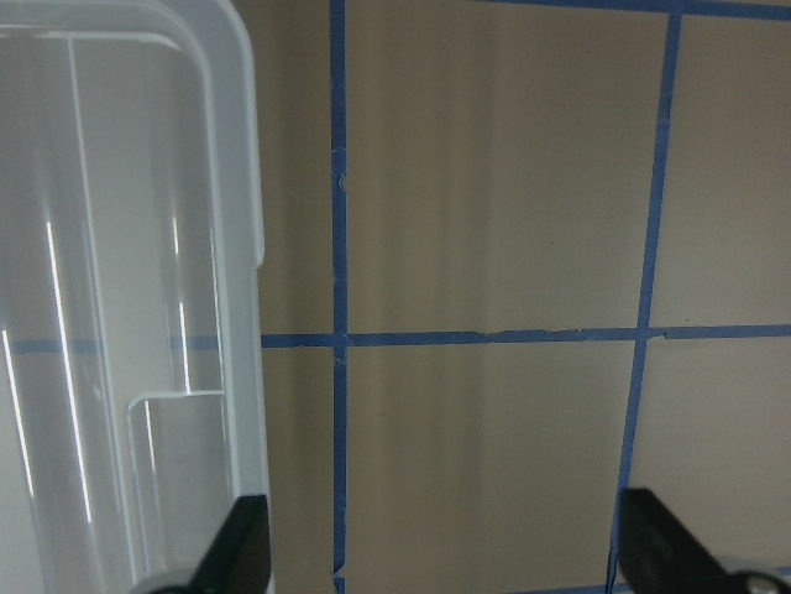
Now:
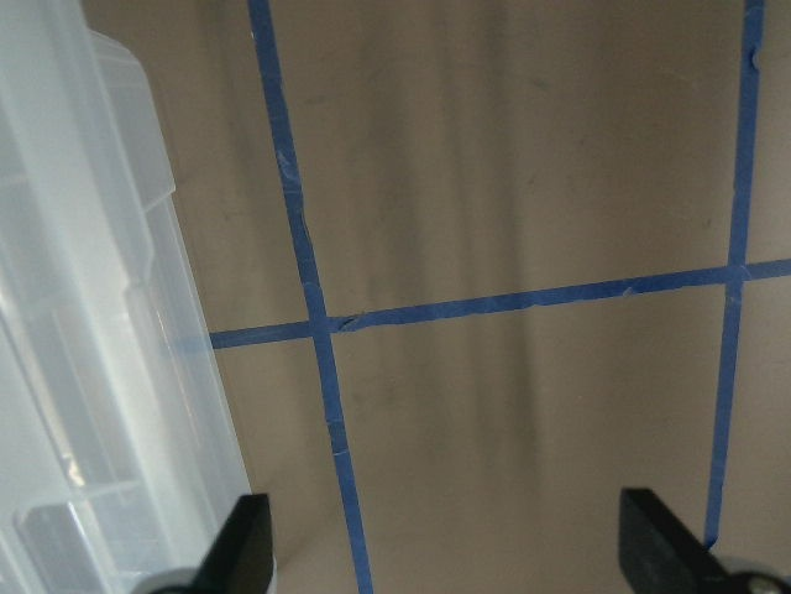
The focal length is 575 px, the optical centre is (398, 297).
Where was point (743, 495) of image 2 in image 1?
[365, 526]
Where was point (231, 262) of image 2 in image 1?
out of view
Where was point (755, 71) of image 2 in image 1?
[341, 192]
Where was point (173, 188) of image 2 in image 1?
out of view
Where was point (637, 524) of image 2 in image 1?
on the gripper
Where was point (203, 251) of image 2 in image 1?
out of view
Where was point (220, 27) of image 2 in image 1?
out of view
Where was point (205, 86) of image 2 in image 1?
out of view
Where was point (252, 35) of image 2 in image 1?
out of view
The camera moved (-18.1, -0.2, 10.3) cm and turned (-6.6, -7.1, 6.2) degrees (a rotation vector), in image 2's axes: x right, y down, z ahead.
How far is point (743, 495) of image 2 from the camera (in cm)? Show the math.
Match in image 1: (365, 526)
Lens distortion: small
Without the rotation = (365, 526) rotated by (6.6, 7.1, -6.2) degrees = (457, 451)
Parallax in x = 457 - 743 = -286 px
Pixels from centre = 457 - 398 = 59 px
Depth = (focal length * move right - pixels from centre * move ahead) / parallax = (575 * (-18.1) - 59 * 10.3) / (-286) = (-10407.5 - 607.7) / (-286) = -11015.2 / (-286) = 38.5 cm
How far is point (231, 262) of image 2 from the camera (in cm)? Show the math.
Match in image 1: out of view, so can't triangulate
Estimated depth ~ 31.0 cm
